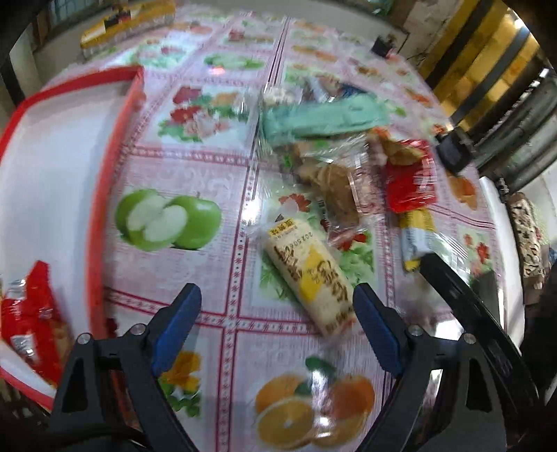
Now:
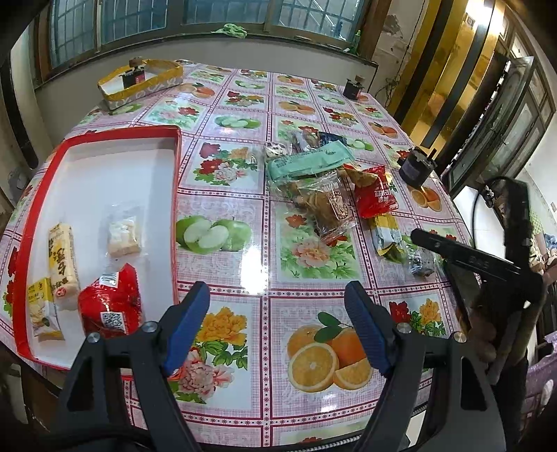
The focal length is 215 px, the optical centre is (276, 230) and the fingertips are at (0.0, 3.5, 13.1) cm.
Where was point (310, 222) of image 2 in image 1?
[315, 208]
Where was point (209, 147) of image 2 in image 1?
[188, 92]
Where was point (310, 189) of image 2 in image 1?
[321, 159]
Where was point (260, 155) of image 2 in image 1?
[254, 103]
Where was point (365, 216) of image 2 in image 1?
[395, 209]
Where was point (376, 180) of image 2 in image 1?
[418, 161]
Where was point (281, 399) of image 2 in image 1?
out of view
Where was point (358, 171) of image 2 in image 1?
[394, 142]
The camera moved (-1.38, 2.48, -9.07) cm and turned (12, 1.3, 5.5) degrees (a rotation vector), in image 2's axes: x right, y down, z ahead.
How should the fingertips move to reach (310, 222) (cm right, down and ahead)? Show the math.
Match in image 1: (315, 208)
Lens distortion: small
With the camera's turn undone = (315, 208) rotated by (-12, -1.3, -5.5) degrees = (310, 250)
Parallax in y = 250 - 222 = 28 px
Pixels from centre = 250 - 230 = 20 px
Depth = (focal length · move down - pixels from centre · move ahead) / parallax = (215 · 2.48 - 20 · (-9.07)) / 28 = (533.2 - (-181.4)) / 28 = 714.6 / 28 = 25.5 cm
Right of the camera = (x - centre x) · depth / focal length = (310 - 276) · 25.5 / 215 = 4.0 cm
Down from the camera = (y - centre y) · depth / focal length = (222 - 230) · 25.5 / 215 = -0.9 cm
Offset = (right, down, depth) - fingertips = (4.0, -0.9, 25.5) - (0.0, 3.5, 13.1) = (4.0, -4.4, 12.4) cm
Between the fingers? no
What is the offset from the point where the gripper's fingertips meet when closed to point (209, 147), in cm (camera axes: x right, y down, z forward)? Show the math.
Match in image 1: (188, 92)
Lens distortion: too large to triangulate
Estimated depth ≈ 30.9 cm
Right of the camera ≈ -10.5 cm
Down from the camera ≈ -13.0 cm
Offset = (right, down, depth) - fingertips = (-10.5, -13.0, 30.9) - (0.0, 3.5, 13.1) = (-10.5, -16.5, 17.8) cm
Between the fingers? no
